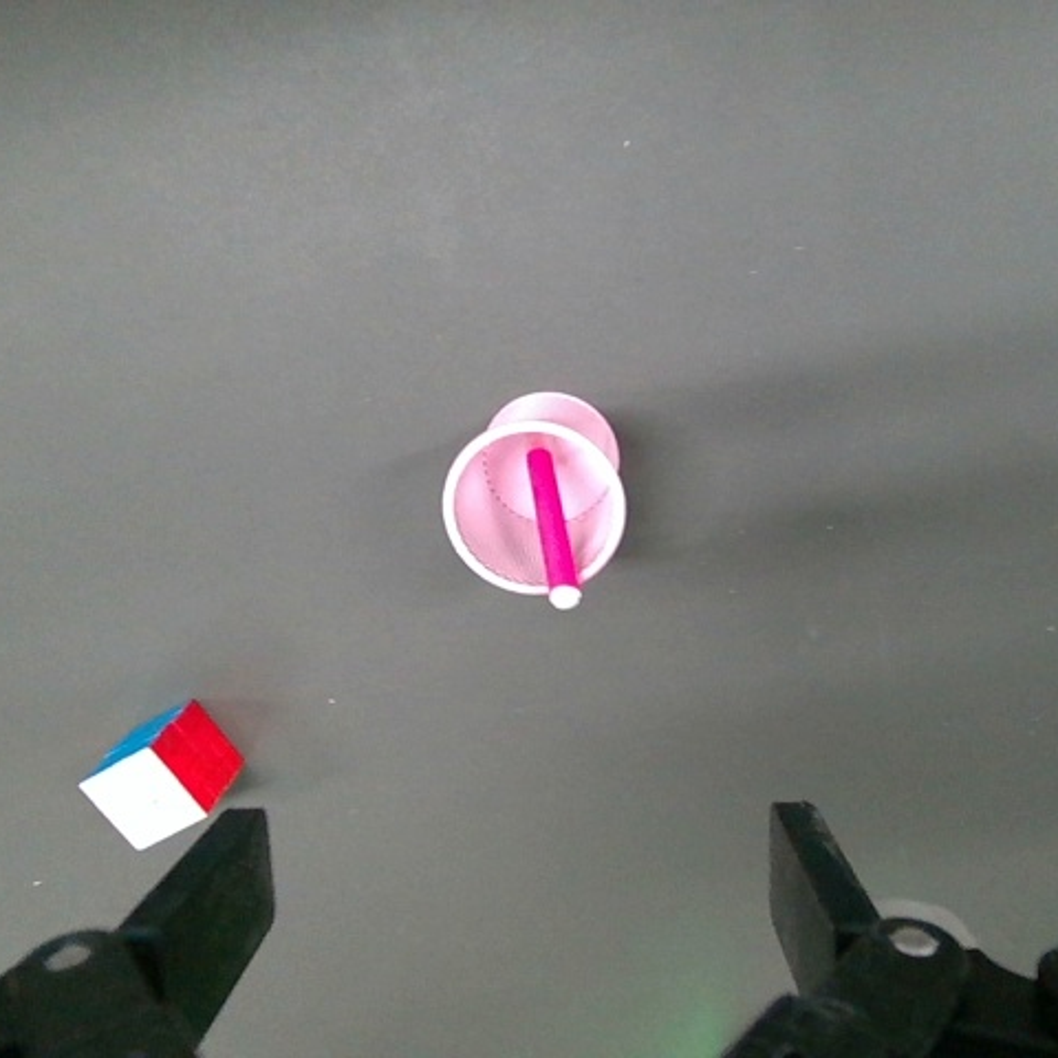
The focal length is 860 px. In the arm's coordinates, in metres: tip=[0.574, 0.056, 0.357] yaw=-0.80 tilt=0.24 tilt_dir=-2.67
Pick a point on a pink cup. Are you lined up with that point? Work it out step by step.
Pink cup: at (490, 505)
Going straight down, the gripper lands at: (603, 450)
Error right in the image ≈ -0.064 m
Error up in the image ≈ -0.024 m
Image right, in the arm's axes = (cos(yaw), sin(yaw)) = (cos(-0.80), sin(-0.80)) = (0.697, -0.717)
Image up, in the arm's axes = (-sin(yaw), cos(yaw)) = (0.717, 0.697)
Move = error right × image right + error up × image up = -0.064 × (0.697, -0.717) + (-0.024) × (0.717, 0.697) = (-0.062, 0.029) m
Target = tip + move = (0.574, 0.056) + (-0.062, 0.029) = (0.512, 0.085) m
Distance to move = √((-0.062)² + 0.029²) = 0.068 m
Lined up (within 0.02 m)? 0.068 ≥ 0.02, so no
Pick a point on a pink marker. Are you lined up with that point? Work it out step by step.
Pink marker: at (563, 583)
Going straight down, the gripper lands at: (603, 450)
Error right in the image ≈ -0.016 m
Error up in the image ≈ -0.042 m
Image right, in the arm's axes = (cos(yaw), sin(yaw)) = (cos(-0.80), sin(-0.80)) = (0.697, -0.717)
Image up, in the arm's axes = (-sin(yaw), cos(yaw)) = (0.717, 0.697)
Move = error right × image right + error up × image up = -0.016 × (0.697, -0.717) + (-0.042) × (0.717, 0.697) = (-0.041, -0.018) m
Target = tip + move = (0.574, 0.056) + (-0.041, -0.018) = (0.533, 0.038) m
Distance to move = √((-0.041)² + (-0.018)²) = 0.045 m
Lined up (within 0.02 m)? 0.045 ≥ 0.02, so no
